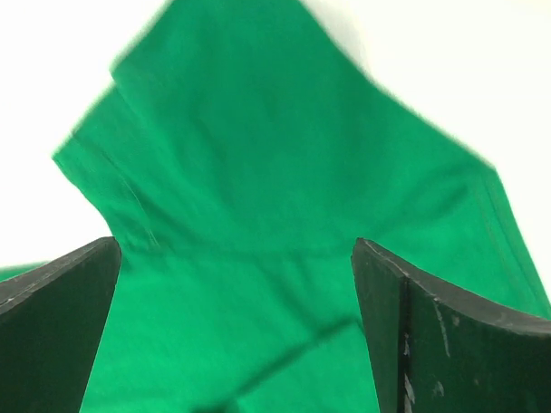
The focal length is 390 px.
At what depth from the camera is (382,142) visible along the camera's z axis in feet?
0.657

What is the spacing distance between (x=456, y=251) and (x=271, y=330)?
0.378 ft

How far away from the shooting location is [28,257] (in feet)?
0.810

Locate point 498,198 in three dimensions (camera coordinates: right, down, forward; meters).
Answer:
(0.112, -0.004, 0.203)

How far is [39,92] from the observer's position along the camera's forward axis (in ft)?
0.692

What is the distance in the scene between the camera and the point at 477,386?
6.8 centimetres

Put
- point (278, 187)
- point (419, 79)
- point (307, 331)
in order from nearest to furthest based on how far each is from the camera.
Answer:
point (419, 79) → point (278, 187) → point (307, 331)

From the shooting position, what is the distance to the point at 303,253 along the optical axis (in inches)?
8.79

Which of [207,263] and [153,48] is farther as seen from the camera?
[207,263]

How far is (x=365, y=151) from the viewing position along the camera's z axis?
20.3 cm

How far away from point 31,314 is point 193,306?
6.29 inches

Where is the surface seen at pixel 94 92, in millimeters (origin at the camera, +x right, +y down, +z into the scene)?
(-100, -63, 207)

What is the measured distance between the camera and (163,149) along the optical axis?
21.3 cm

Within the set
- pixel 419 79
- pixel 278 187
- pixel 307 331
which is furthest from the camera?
pixel 307 331

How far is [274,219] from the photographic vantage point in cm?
21.9

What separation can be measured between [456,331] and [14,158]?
25.1 centimetres

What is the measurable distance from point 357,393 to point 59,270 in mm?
207

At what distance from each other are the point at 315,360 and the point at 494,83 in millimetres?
180

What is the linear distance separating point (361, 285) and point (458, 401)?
0.065m

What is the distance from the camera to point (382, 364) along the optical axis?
0.380ft

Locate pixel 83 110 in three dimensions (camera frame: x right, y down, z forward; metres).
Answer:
(-0.109, -0.055, 0.211)

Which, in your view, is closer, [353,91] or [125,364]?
[353,91]

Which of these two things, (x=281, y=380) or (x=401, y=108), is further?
(x=281, y=380)
